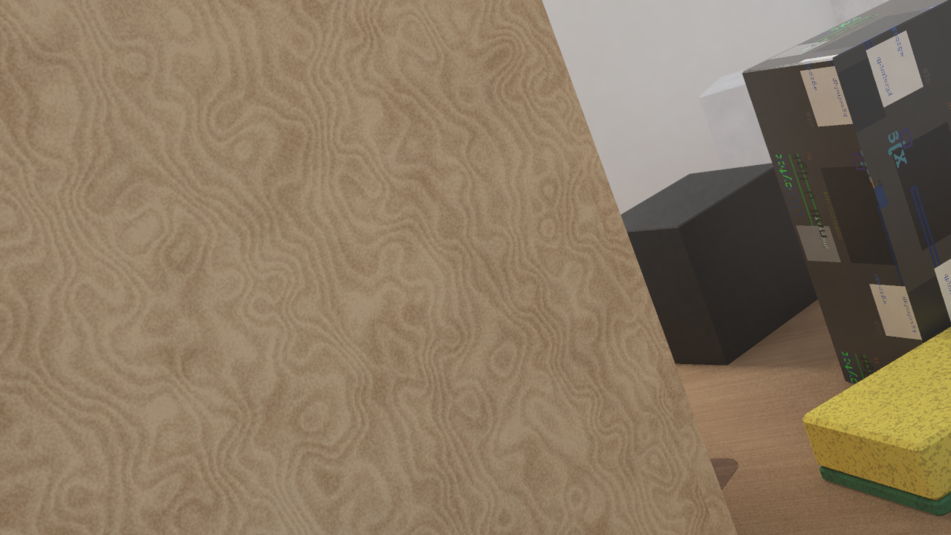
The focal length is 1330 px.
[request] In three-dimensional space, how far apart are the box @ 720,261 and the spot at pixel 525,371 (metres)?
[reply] 0.343 meters
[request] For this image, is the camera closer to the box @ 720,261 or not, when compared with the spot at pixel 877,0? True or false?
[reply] True
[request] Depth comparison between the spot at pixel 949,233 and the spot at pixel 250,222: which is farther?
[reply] The spot at pixel 949,233
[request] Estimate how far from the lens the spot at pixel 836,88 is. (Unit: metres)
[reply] 0.551 meters
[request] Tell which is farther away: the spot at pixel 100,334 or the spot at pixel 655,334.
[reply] The spot at pixel 655,334
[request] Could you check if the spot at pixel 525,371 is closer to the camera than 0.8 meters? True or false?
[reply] True
